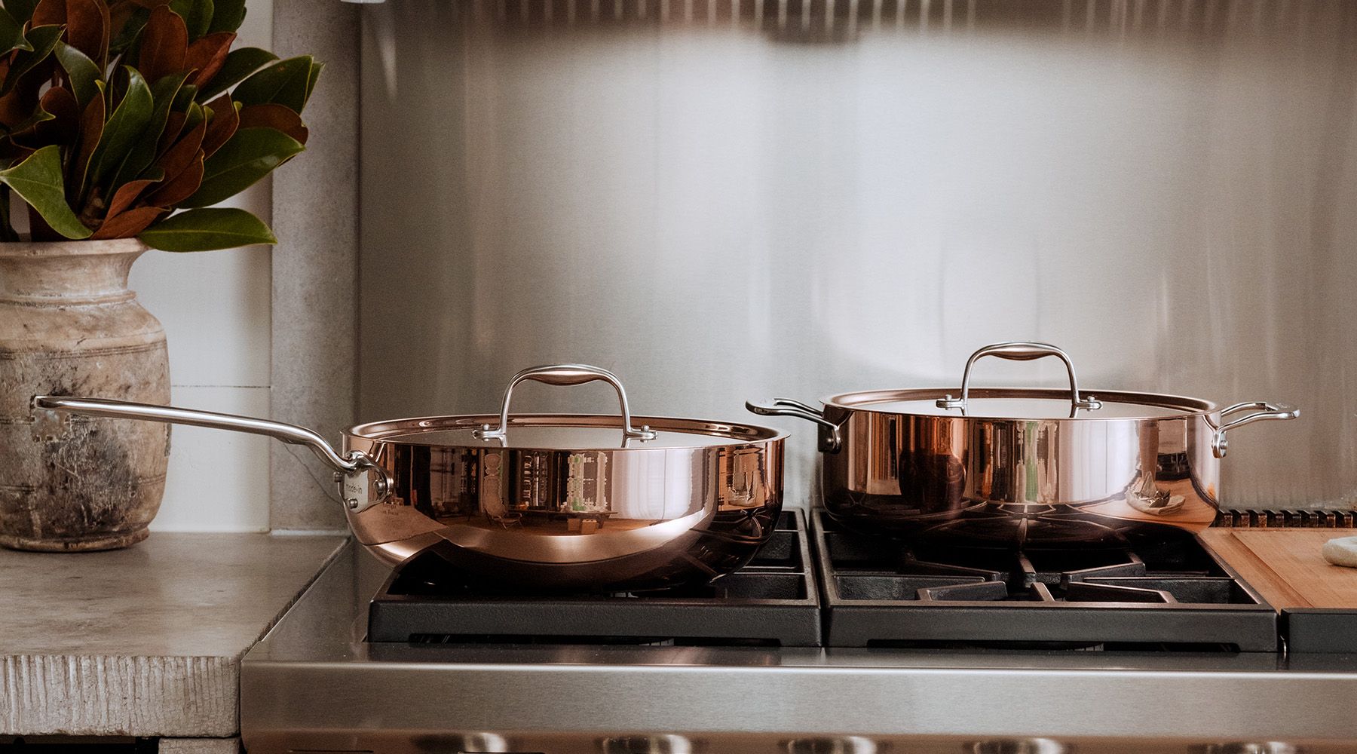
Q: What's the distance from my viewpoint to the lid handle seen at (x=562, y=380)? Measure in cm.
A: The camera sees the lid handle seen at (x=562, y=380) at a depth of 115.9 centimeters.
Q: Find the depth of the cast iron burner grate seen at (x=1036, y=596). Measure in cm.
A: Seen from the camera, the cast iron burner grate seen at (x=1036, y=596) lies at a depth of 111.9 centimeters.
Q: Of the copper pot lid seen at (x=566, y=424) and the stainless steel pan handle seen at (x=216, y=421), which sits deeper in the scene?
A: Of the two, the copper pot lid seen at (x=566, y=424) and the stainless steel pan handle seen at (x=216, y=421), the farther is the copper pot lid.
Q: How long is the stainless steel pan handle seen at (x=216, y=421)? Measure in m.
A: At full length, the stainless steel pan handle seen at (x=216, y=421) measures close to 0.219 meters.
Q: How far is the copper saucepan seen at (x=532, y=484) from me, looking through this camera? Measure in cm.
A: The depth of the copper saucepan seen at (x=532, y=484) is 106.3 centimeters.
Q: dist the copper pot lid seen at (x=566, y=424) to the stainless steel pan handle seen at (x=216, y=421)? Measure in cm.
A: From the copper pot lid seen at (x=566, y=424) to the stainless steel pan handle seen at (x=216, y=421) it is 26.3 centimeters.
